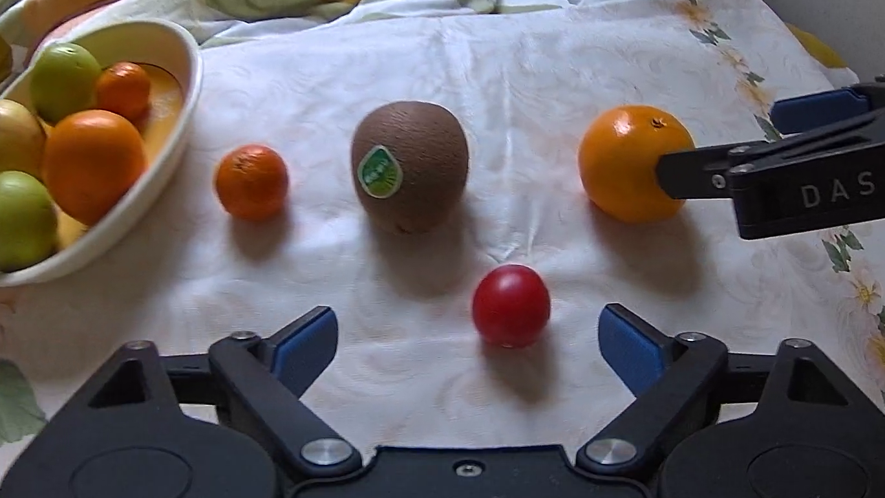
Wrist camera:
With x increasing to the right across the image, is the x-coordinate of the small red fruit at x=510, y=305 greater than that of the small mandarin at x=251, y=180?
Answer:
yes
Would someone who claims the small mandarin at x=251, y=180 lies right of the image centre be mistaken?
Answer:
yes
